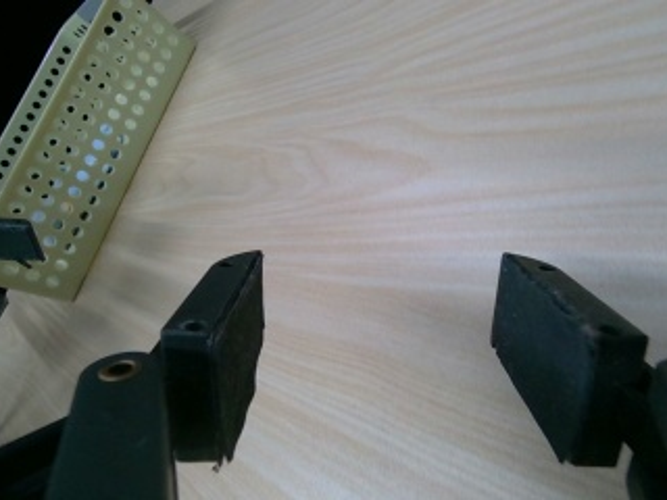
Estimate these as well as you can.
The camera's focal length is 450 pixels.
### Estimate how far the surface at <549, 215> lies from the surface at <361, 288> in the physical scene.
about 72 millimeters

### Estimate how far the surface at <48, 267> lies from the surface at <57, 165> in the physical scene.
about 84 millimeters

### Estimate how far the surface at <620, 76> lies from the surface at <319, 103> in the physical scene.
about 147 millimeters

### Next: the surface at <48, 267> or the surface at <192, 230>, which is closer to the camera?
the surface at <192, 230>

